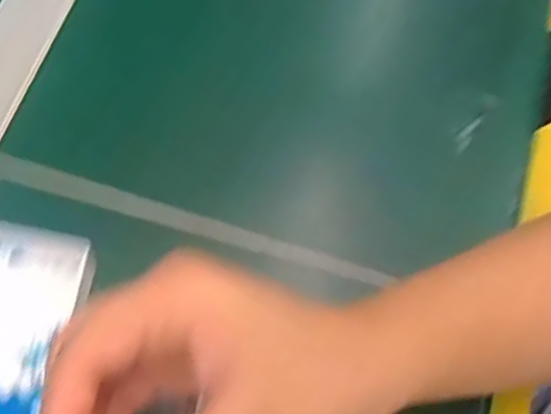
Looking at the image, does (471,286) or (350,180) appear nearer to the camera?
(471,286)

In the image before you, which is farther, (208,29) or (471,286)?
(208,29)

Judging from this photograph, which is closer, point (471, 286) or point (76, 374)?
point (76, 374)

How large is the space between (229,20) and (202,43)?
50mm

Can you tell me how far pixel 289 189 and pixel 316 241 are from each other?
0.083m

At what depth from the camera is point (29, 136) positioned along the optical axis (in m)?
0.903

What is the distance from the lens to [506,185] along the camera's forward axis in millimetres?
790

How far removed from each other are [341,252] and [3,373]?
2.196ft

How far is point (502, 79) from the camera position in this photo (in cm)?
69.0

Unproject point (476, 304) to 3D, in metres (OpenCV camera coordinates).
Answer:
(0.075, 0.037, 0.262)

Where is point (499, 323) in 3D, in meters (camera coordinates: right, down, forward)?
(0.084, 0.045, 0.262)

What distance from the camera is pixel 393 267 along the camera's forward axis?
0.918 metres

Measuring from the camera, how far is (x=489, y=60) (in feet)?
2.239

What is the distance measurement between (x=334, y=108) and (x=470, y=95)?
16.5 cm

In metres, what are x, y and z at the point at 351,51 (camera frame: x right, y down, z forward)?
(0.081, -0.164, 0.767)

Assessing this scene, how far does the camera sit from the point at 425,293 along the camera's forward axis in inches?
10.63

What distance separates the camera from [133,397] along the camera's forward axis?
0.820 feet

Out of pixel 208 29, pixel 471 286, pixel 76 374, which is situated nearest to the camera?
pixel 76 374

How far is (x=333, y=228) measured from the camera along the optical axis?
0.932 metres

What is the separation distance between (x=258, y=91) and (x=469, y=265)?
0.602m

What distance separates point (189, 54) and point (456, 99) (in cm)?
32.0

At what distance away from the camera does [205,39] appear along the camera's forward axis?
831 mm

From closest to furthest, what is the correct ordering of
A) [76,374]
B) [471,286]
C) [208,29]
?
1. [76,374]
2. [471,286]
3. [208,29]
